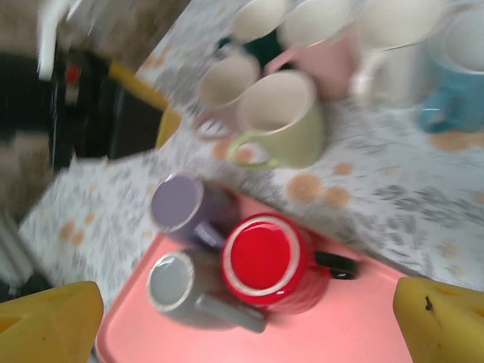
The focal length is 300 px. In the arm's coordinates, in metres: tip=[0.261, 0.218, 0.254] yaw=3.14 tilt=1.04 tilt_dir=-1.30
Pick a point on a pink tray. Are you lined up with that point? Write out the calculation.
Pink tray: pixel (352, 327)
Going straight down, the gripper lands at: (350, 334)
Offset right in the image ~ 0.003 m
Offset up in the image ~ 0.006 m
Image right, in the arm's axes = (cos(yaw), sin(yaw)) = (cos(3.14), sin(3.14)) = (-1.000, 0.002)
Image up, in the arm's axes = (-sin(yaw), cos(yaw)) = (-0.002, -1.000)
Move = offset right * image right + offset up * image up = 0.003 * (-1.000, 0.002) + 0.006 * (-0.002, -1.000) = (-0.003, -0.006) m
Goal = tip + move = (0.261, 0.218) + (-0.003, -0.006) = (0.258, 0.212) m
Distance to move = sqrt((-0.003)**2 + (-0.006)**2) = 0.007 m
Lined up (within 0.02 m)? 0.007 < 0.02, so yes
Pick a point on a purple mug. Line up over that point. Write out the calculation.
Purple mug: pixel (192, 211)
Going straight down, the gripper lands at: (350, 334)
Offset right in the image ~ -0.126 m
Offset up in the image ~ 0.117 m
Image right, in the arm's axes = (cos(yaw), sin(yaw)) = (cos(3.14), sin(3.14)) = (-1.000, 0.002)
Image up, in the arm's axes = (-sin(yaw), cos(yaw)) = (-0.002, -1.000)
Move = offset right * image right + offset up * image up = -0.126 * (-1.000, 0.002) + 0.117 * (-0.002, -1.000) = (0.126, -0.117) m
Goal = tip + move = (0.261, 0.218) + (0.126, -0.117) = (0.387, 0.101) m
Distance to move = sqrt(0.126**2 + (-0.117)**2) = 0.172 m
Lined up before the move (within 0.02 m)? 0.172 >= 0.02, so no
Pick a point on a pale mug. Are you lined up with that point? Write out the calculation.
Pale mug: pixel (280, 116)
Going straight down, the gripper lands at: (350, 334)
Offset right in the image ~ -0.031 m
Offset up in the image ~ 0.244 m
Image right, in the arm's axes = (cos(yaw), sin(yaw)) = (cos(3.14), sin(3.14)) = (-1.000, 0.002)
Image up, in the arm's axes = (-sin(yaw), cos(yaw)) = (-0.002, -1.000)
Move = offset right * image right + offset up * image up = -0.031 * (-1.000, 0.002) + 0.244 * (-0.002, -1.000) = (0.031, -0.244) m
Goal = tip + move = (0.261, 0.218) + (0.031, -0.244) = (0.292, -0.026) m
Distance to move = sqrt(0.031**2 + (-0.244)**2) = 0.246 m
Lined up (within 0.02 m)? 0.246 >= 0.02, so no
